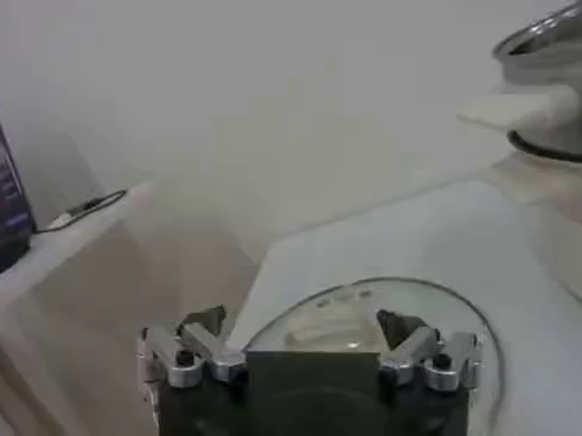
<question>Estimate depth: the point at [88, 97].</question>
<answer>I'd estimate 74.3 cm.</answer>
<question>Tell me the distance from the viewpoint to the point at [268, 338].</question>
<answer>48.2 cm or so.</answer>
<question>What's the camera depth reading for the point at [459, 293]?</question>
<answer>It's roughly 42.4 cm from the lens.</answer>
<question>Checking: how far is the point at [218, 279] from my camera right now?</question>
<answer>Somewhere near 85.8 cm.</answer>
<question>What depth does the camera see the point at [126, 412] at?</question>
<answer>It's about 111.0 cm away.</answer>
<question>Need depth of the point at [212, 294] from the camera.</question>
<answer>Its depth is about 87.8 cm.</answer>
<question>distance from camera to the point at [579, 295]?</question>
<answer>The point at [579, 295] sits about 33.4 cm away.</answer>
